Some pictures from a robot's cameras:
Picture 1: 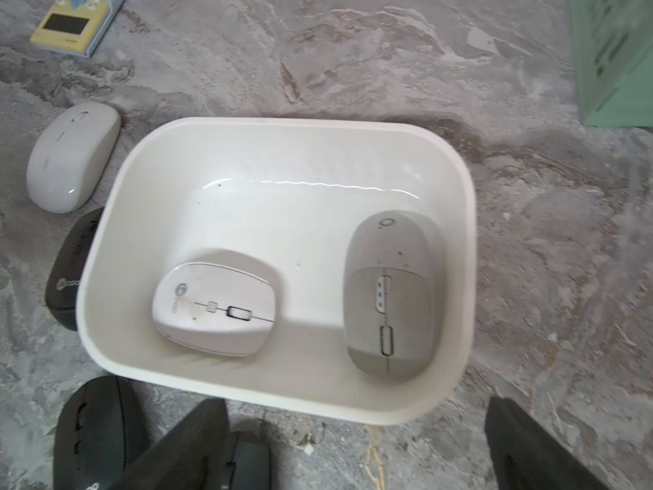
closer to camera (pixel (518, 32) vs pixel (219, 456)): Pixel (219, 456)
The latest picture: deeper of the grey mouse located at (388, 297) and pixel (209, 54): Pixel (209, 54)
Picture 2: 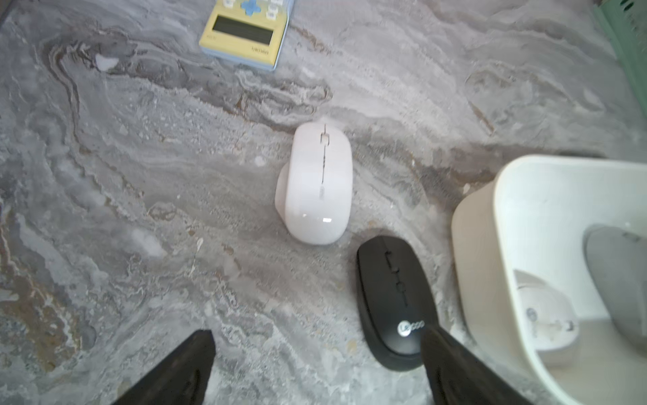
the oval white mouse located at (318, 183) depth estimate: 18.6 cm
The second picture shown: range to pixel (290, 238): 20.1 cm
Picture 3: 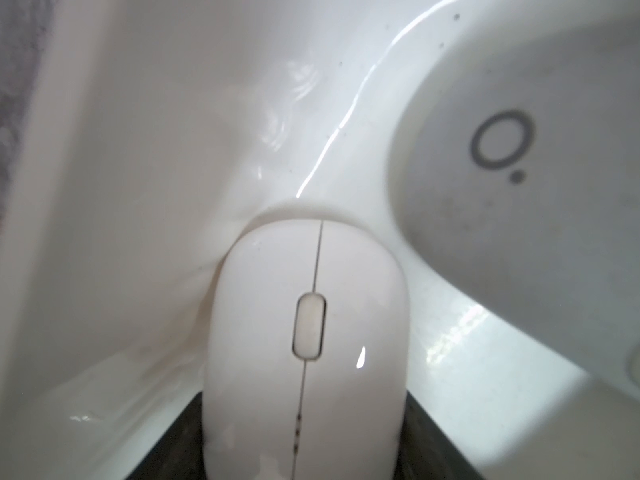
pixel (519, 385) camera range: 8.8 cm
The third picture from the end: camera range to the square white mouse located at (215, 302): 24.5 cm
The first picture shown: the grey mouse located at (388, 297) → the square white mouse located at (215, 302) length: 12.7 cm
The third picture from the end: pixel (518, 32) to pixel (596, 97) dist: 10.1 cm
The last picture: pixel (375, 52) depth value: 6.7 cm
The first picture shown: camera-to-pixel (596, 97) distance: 21.6 cm
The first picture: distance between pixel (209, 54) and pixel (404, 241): 29.7 cm
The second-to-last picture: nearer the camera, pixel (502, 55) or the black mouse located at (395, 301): The black mouse located at (395, 301)
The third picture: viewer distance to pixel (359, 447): 6.5 cm
